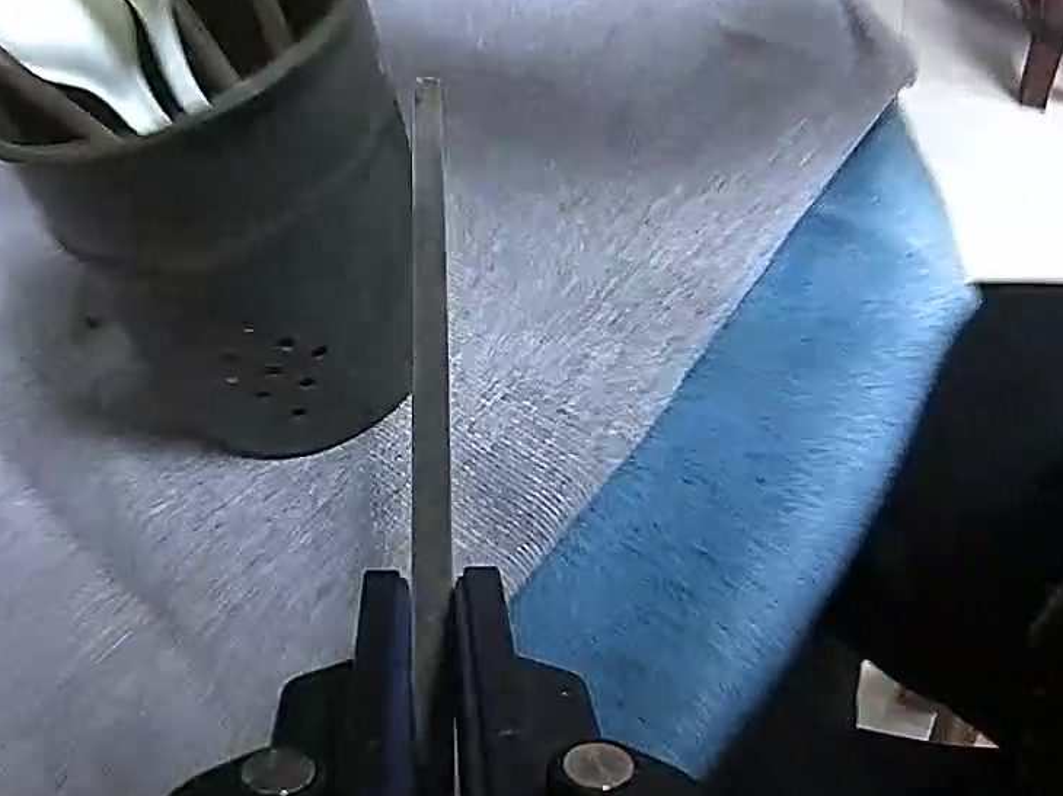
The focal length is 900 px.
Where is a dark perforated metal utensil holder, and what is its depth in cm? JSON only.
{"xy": [242, 237], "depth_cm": 15.3}
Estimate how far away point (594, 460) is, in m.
0.188
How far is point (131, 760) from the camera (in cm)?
17.0
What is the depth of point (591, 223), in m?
0.229
